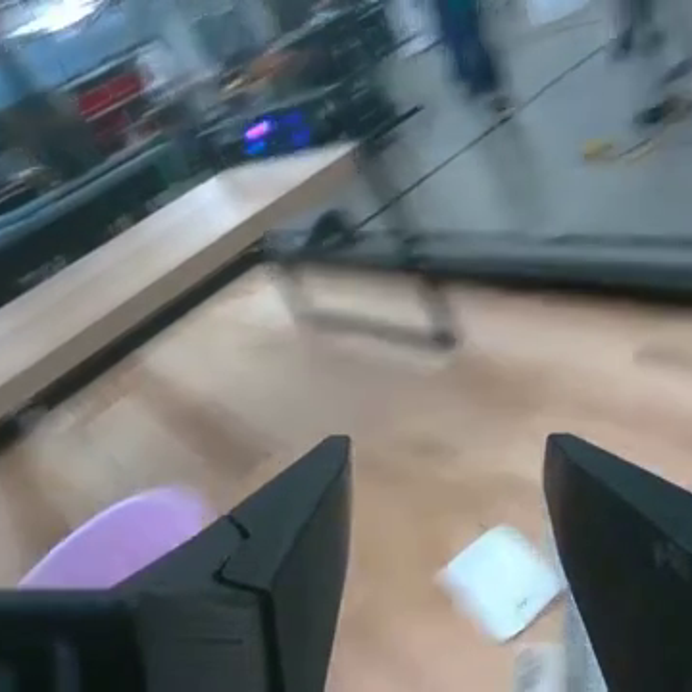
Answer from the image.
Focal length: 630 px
Prompt: How wide does the small white tag @ (498, 579) measure?
(A) 0.039 meters
(B) 0.061 meters
Response: (A)

